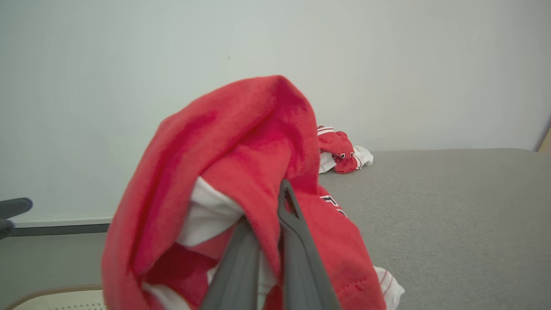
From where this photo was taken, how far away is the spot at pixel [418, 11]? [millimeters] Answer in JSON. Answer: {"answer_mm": 653}
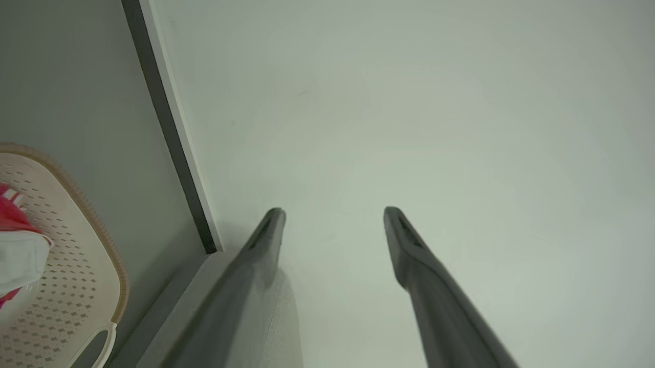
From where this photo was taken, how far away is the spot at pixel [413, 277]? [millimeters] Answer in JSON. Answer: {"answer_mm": 80}
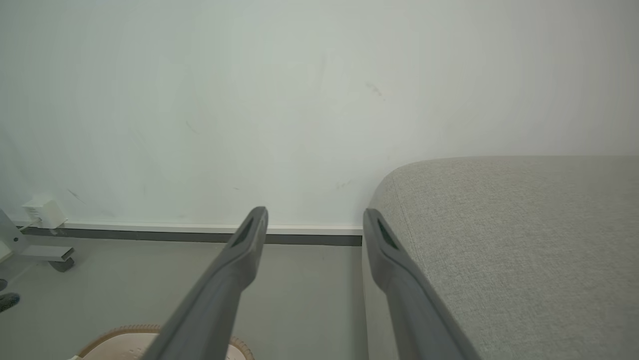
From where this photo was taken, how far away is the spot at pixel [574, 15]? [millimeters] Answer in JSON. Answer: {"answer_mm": 384}
